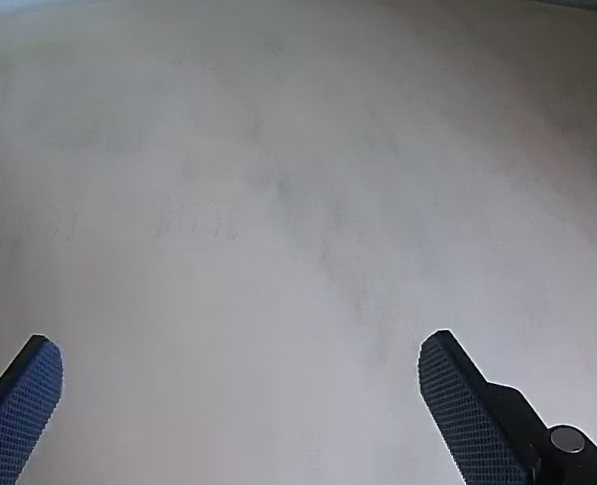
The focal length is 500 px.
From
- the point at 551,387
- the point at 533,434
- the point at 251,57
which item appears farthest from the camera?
the point at 251,57

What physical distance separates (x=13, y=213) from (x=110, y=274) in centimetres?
12.2

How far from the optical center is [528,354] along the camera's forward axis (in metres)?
0.260

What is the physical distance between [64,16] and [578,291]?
653 millimetres

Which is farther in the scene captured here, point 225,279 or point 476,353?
point 225,279

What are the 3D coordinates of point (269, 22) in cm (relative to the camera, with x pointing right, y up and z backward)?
(-2.7, 23.1, -48.1)

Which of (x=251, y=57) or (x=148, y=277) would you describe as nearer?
(x=148, y=277)

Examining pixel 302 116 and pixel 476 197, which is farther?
pixel 302 116

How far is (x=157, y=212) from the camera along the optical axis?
342 millimetres

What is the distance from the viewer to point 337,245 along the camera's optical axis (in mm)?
314

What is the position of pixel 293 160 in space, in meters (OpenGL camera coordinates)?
(-0.003, 0.060, -0.361)

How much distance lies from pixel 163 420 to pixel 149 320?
0.216 feet

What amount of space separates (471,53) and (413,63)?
63 mm

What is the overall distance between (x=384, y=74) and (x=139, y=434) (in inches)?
13.55

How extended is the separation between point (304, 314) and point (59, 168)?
0.248 meters

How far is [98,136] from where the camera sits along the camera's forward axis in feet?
1.303

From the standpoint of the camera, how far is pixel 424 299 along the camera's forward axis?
0.941ft

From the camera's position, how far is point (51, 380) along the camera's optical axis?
10.3 cm

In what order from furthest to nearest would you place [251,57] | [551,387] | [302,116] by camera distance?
1. [251,57]
2. [302,116]
3. [551,387]

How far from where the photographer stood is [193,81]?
0.431m

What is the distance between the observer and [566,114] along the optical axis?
369 millimetres

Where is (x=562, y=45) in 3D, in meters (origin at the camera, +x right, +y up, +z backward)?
(0.280, 0.196, -0.429)

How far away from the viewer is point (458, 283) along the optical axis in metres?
0.291
